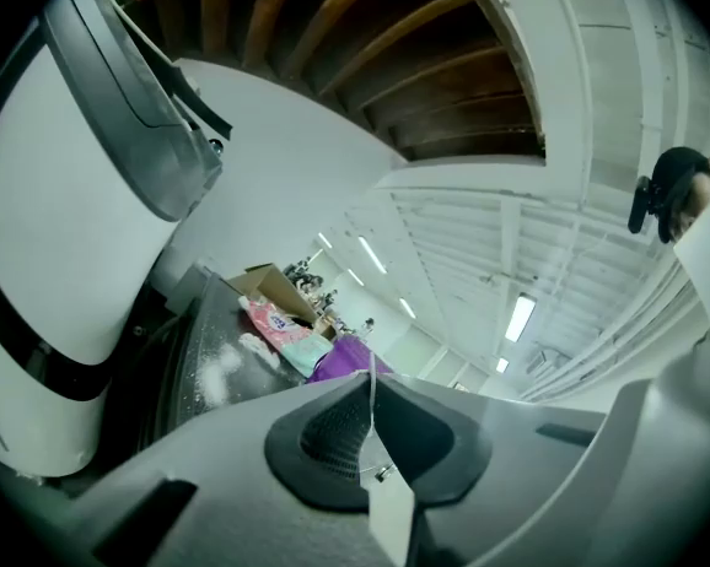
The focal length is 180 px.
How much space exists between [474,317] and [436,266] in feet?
4.388

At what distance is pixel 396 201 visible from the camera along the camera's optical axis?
251.6 centimetres

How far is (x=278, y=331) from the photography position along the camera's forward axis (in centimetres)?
44.8

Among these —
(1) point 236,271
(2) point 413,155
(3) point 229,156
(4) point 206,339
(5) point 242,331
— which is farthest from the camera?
(2) point 413,155

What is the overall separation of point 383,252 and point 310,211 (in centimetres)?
291.1

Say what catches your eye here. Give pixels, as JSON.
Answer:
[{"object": "thin handle", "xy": [375, 459]}]

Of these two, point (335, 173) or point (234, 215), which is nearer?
point (234, 215)

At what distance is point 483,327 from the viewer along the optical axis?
124.79 inches

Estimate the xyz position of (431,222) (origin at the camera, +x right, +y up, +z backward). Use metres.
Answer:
(1.021, 0.817, -2.294)

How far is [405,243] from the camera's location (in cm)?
297.6

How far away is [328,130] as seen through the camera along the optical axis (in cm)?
119.1

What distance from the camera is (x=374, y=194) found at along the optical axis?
2.405 m

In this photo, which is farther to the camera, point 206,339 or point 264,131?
point 264,131

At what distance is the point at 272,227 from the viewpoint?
1.350 m

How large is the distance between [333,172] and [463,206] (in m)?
1.364

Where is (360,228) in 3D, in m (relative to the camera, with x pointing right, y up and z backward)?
(0.121, 1.250, -4.132)

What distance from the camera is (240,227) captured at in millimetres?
1217

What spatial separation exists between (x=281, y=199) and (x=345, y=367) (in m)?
1.367
